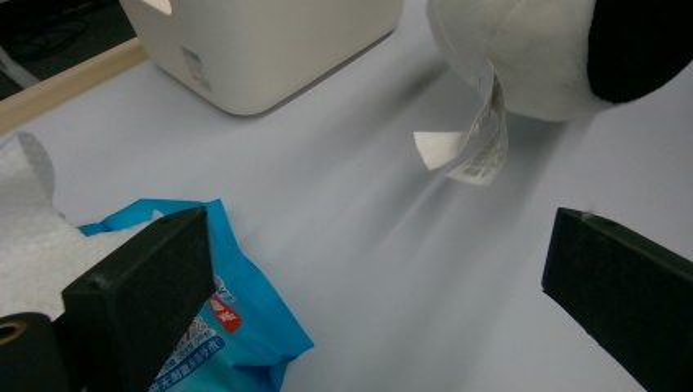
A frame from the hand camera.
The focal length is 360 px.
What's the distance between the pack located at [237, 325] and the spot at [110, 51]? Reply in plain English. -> Approximately 14.1 in.
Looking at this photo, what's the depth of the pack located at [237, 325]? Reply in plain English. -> It's about 6.4 in away.
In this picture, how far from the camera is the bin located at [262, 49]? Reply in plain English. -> Depth: 10.6 in.
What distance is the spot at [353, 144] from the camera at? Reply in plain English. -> Roughly 11.7 in.
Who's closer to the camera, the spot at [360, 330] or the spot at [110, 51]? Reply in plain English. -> The spot at [360, 330] is closer.
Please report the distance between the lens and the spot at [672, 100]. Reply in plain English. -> Depth: 13.0 in.
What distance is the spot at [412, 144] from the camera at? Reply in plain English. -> Its depth is about 11.8 in.
